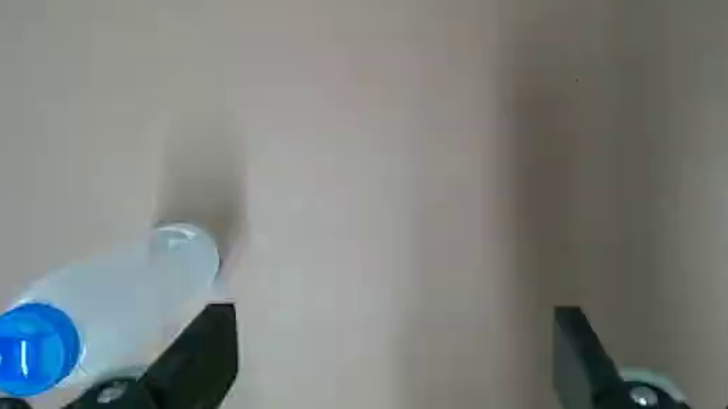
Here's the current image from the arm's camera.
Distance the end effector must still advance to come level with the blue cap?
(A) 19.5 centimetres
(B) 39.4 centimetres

A

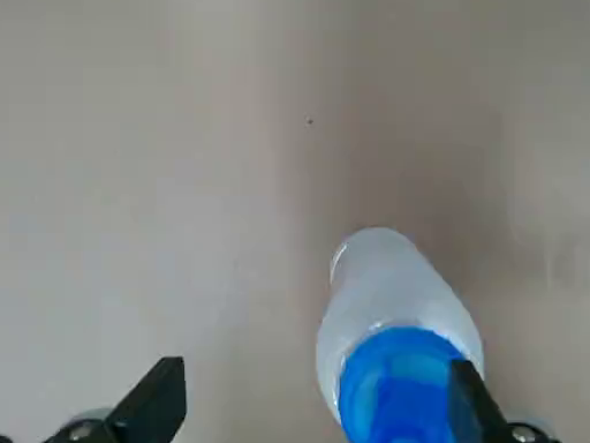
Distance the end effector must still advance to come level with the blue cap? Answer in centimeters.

0.6 centimetres

